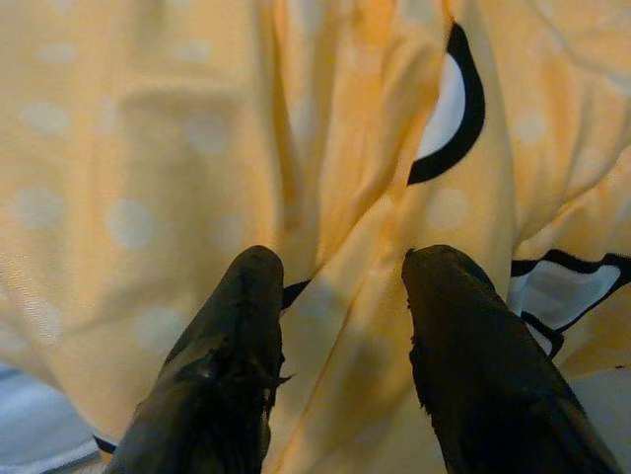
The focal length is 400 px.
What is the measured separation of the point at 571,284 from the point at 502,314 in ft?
0.382

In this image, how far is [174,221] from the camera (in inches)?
4.49

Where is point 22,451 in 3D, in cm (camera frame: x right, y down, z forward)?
(-14.0, 10.3, 19.2)

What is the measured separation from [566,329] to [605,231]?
0.211 feet

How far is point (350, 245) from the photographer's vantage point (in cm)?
12.4

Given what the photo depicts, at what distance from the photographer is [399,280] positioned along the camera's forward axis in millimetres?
124

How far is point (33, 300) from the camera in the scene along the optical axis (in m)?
0.107

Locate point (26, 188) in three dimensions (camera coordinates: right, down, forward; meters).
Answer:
(-0.084, -0.014, 0.115)

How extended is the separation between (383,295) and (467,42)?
79 millimetres

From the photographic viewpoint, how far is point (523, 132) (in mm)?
133

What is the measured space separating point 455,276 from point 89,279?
0.095 m

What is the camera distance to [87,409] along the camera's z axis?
107 millimetres

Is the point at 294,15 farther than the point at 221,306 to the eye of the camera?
Yes

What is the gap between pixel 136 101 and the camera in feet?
0.366

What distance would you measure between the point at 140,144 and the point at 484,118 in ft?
0.326

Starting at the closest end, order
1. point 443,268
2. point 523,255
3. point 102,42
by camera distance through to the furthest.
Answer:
point 443,268, point 102,42, point 523,255

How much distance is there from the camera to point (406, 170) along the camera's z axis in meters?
0.127

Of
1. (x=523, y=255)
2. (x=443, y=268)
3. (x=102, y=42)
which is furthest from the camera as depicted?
(x=523, y=255)

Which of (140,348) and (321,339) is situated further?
(321,339)

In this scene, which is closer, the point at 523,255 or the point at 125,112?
the point at 125,112

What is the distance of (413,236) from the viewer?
0.124 meters

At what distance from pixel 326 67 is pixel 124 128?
61mm

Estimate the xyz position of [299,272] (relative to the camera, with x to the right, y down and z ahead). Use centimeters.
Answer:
(-0.5, 1.2, 13.0)
